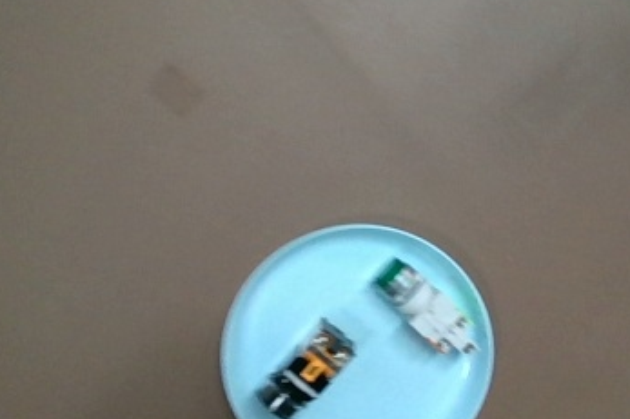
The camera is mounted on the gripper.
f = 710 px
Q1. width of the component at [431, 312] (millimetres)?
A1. Roughly 28 millimetres

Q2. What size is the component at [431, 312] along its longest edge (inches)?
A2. Roughly 3.1 inches

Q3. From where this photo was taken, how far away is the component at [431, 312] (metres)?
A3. Roughly 0.459 metres

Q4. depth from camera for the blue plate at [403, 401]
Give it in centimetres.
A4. Roughly 50.3 centimetres

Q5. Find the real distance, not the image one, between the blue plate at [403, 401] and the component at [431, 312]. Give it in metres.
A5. Roughly 0.081 metres

